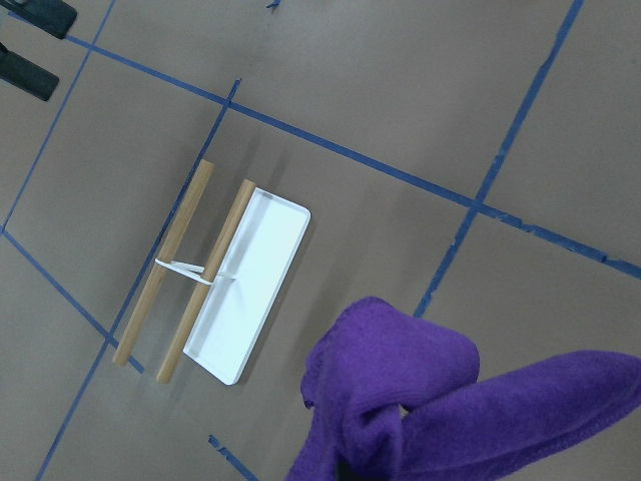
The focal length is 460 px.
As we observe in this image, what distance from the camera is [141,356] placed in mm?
678

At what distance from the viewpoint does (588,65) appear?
468mm

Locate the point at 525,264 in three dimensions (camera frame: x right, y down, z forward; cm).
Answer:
(20.1, 2.5, 45.8)

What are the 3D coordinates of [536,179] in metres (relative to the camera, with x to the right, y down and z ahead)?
(0.217, -0.060, 0.469)

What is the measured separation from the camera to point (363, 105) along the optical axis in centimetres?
58.5

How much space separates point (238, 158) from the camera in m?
0.665

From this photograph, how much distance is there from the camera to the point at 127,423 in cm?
66.5

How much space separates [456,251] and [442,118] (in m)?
0.155

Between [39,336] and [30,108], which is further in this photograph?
[30,108]

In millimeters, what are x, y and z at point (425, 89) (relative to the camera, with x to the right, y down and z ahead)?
(122, -177, 548)

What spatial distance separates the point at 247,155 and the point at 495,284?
0.377 metres

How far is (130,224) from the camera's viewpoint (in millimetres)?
747

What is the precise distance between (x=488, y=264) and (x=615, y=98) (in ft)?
0.659

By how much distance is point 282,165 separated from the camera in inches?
24.61

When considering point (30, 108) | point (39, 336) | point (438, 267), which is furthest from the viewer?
point (30, 108)

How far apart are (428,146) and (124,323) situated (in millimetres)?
518

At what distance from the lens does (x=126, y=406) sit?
67.3 centimetres

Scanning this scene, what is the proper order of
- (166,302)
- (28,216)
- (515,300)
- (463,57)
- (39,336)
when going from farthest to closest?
(28,216), (39,336), (166,302), (463,57), (515,300)

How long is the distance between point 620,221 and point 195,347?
1.699ft

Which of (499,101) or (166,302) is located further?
(166,302)

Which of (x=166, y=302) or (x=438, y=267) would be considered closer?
(x=438, y=267)

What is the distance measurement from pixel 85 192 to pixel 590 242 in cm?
78.0

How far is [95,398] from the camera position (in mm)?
707
